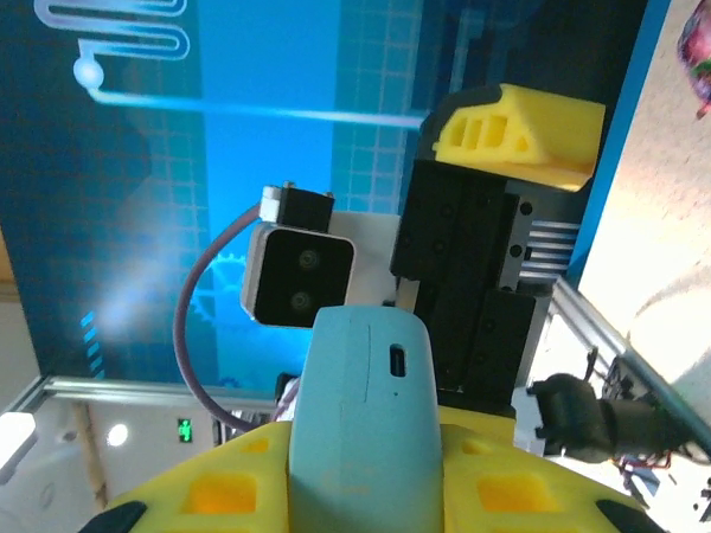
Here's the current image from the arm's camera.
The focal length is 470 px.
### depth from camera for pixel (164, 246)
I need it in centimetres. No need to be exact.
77 cm

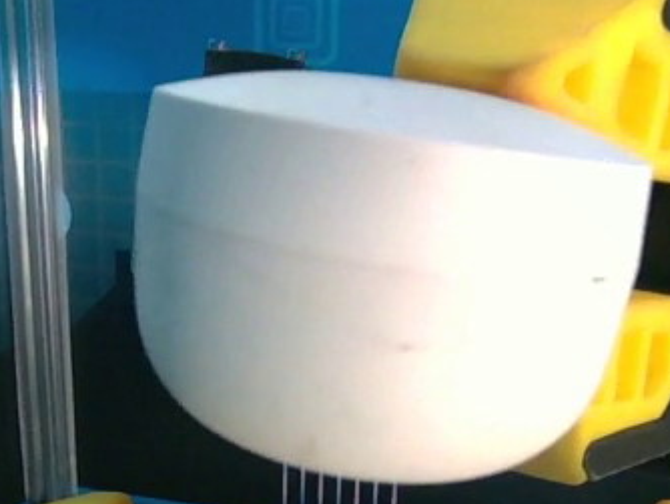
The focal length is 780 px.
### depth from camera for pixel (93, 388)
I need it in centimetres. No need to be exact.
81 cm

